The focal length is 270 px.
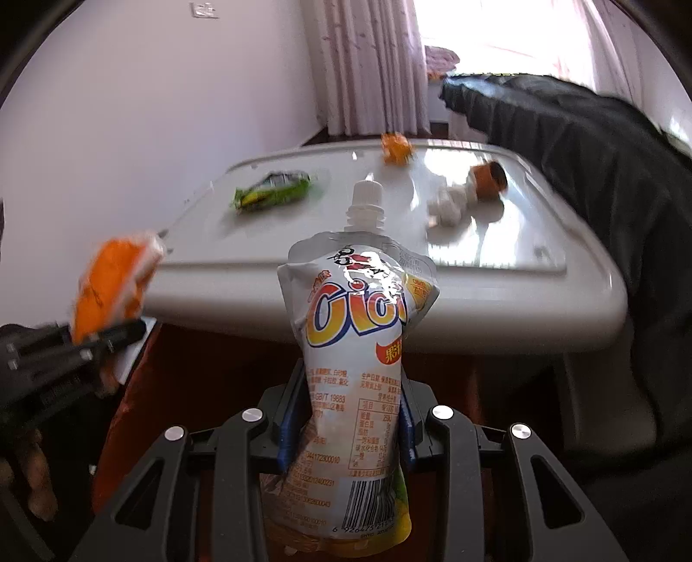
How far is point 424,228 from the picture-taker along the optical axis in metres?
0.259

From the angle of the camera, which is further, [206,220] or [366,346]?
[206,220]

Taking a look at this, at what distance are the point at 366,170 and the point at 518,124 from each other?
38.5cm

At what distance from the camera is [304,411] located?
3.49 inches

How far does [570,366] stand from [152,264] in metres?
0.546

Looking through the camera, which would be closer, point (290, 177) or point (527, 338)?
point (527, 338)

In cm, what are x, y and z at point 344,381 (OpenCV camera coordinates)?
(-0.1, 2.5, 8.1)

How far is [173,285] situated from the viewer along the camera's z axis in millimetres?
250

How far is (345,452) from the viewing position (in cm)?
7.2

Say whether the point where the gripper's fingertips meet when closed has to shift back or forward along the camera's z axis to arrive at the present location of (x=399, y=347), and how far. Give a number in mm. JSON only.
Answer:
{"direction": "back", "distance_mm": 36}

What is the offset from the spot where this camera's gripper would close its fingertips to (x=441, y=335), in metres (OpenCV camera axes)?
(0.063, -0.012, 0.046)

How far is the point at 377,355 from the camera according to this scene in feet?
0.278

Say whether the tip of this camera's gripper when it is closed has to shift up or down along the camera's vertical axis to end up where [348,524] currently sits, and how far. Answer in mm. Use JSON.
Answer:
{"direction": "down", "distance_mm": 36}

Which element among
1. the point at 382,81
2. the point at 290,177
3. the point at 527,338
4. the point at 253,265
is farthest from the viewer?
the point at 382,81

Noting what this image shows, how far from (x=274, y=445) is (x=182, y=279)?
26.3cm

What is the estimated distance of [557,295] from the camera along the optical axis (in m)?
0.176

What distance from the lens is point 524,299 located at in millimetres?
177

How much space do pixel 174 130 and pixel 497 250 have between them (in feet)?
2.954

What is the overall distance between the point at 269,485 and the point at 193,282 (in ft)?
0.777

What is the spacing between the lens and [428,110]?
169.3 cm

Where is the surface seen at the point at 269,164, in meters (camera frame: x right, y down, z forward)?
(-0.166, -0.287, 0.490)

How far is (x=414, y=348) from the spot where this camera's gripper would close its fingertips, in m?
0.071

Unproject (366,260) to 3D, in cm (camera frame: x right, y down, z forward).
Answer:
(0.7, -1.6, 10.8)

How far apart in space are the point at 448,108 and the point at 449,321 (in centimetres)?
131.7

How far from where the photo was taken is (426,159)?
1.316 feet

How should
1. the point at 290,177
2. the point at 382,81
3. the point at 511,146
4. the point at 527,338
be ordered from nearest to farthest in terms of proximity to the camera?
the point at 527,338, the point at 290,177, the point at 511,146, the point at 382,81
